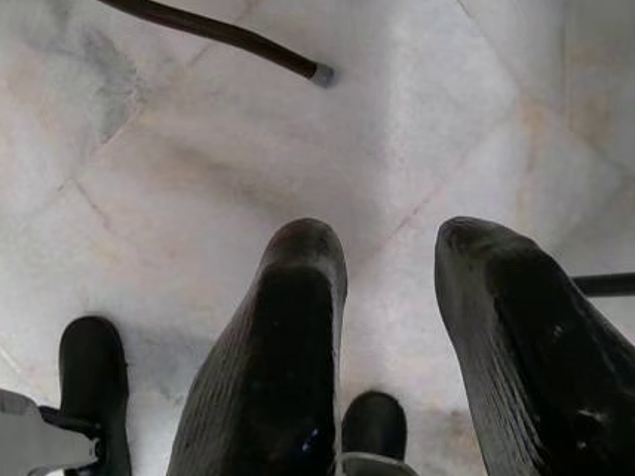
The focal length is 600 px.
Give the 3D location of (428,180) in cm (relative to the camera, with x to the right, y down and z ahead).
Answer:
(13.0, -6.9, 70.3)

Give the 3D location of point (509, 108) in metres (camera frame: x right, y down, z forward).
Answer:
(0.231, -0.155, 0.707)

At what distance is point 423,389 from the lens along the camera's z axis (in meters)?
0.67

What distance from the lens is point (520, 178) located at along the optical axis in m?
0.69

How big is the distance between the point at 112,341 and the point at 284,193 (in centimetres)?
25.7

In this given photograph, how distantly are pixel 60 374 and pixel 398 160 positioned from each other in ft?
1.49

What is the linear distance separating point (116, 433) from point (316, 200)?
336 mm

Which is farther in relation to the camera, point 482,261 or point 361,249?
point 361,249

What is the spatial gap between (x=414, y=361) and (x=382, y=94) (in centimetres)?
31.7

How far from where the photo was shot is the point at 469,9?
729 millimetres

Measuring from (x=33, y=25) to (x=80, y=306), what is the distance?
1.218ft

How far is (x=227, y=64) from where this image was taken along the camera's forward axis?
735 millimetres

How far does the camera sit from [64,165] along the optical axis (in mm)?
731

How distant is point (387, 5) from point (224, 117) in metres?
0.25

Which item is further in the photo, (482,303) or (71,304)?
(71,304)

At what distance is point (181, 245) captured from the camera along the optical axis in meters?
0.71

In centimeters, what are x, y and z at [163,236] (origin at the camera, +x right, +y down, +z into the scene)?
(-18.2, -0.2, 71.0)

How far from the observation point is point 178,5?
0.75 meters

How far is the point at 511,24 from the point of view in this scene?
0.72 metres

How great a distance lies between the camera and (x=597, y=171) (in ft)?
2.26
